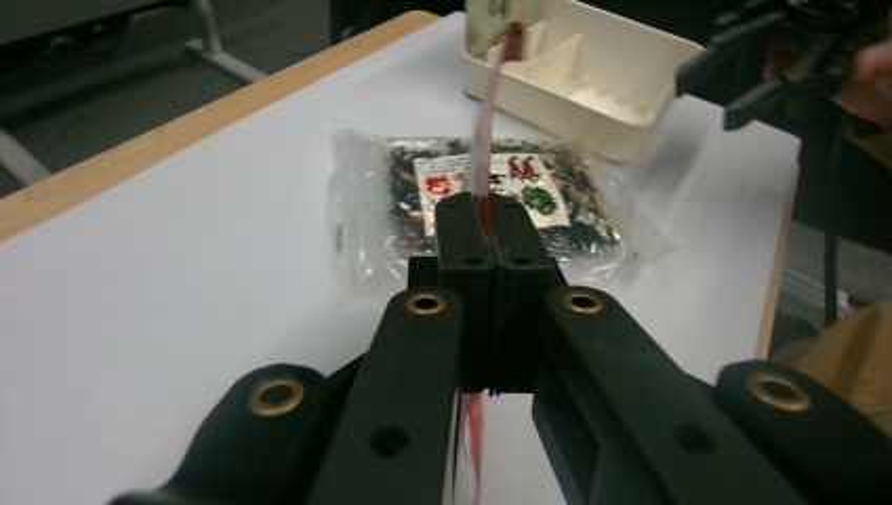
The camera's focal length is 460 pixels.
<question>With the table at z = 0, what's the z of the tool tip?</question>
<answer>20.1 cm</answer>
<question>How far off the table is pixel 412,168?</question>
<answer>1.7 cm</answer>
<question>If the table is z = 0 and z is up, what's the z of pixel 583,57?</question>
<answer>4.0 cm</answer>
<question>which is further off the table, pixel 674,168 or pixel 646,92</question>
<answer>pixel 646,92</answer>
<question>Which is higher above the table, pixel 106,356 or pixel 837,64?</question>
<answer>pixel 837,64</answer>
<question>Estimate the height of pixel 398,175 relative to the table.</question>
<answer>1.5 cm</answer>
